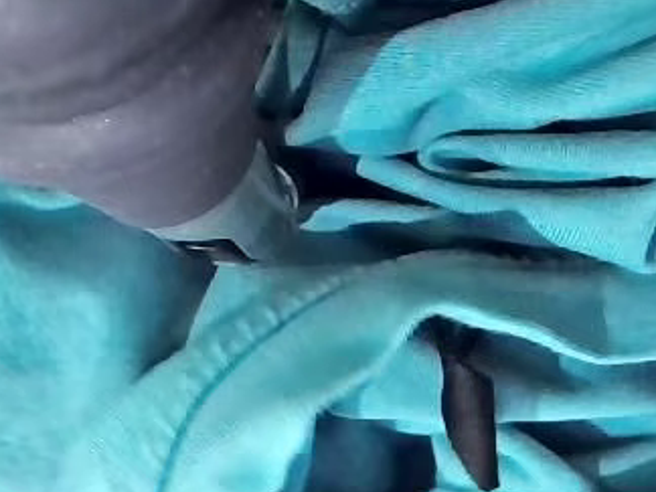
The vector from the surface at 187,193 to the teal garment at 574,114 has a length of 5.1cm.
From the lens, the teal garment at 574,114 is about 8.3cm away.
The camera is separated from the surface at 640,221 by 8.5cm.
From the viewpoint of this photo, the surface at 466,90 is 8.3cm away.
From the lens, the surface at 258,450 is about 8.4cm away.
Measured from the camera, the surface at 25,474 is 9.2cm away.
